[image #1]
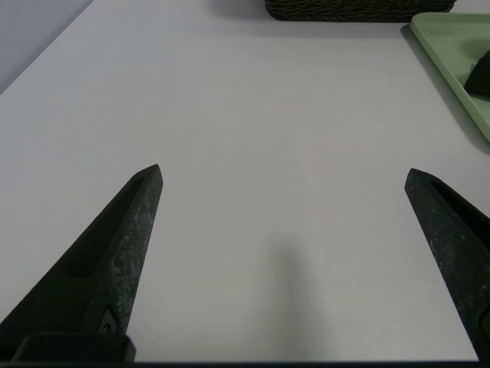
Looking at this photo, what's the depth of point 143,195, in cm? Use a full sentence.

The distance from the camera to point 143,195 is 10.4 cm.

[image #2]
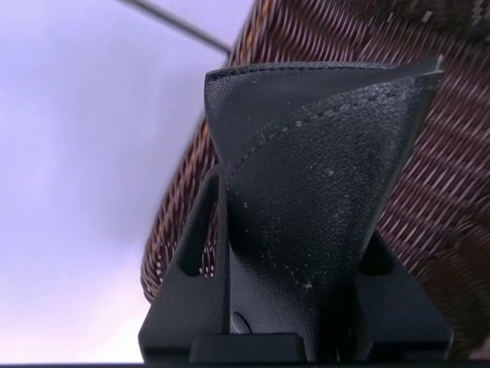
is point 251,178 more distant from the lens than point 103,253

No.

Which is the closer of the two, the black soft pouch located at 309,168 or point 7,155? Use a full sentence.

Between the black soft pouch located at 309,168 and point 7,155, the one more in the foreground is the black soft pouch located at 309,168.

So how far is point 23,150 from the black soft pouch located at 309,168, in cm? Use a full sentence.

The distance from point 23,150 to the black soft pouch located at 309,168 is 15.5 cm.

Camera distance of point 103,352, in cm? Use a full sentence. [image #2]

By my estimate, point 103,352 is 32.3 cm from the camera.

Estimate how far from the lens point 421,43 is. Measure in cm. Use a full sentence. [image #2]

Measured from the camera, point 421,43 is 22.7 cm away.

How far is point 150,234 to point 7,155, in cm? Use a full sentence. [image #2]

The segment joining point 150,234 and point 7,155 has a length of 11.5 cm.

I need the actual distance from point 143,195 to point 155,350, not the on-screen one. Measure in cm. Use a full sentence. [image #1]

A string stretched from point 143,195 to point 155,350 would measure 9.3 cm.

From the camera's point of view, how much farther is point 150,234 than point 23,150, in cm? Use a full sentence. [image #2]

Subtracting the depth of point 23,150 from that of point 150,234 gives 8.9 cm.

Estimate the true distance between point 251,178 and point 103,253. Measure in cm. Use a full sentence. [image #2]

The real-world distance between point 251,178 and point 103,253 is approximately 20.0 cm.

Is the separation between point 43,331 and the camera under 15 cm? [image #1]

Yes.

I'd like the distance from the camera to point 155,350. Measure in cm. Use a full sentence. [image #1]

The depth of point 155,350 is 15.8 cm.

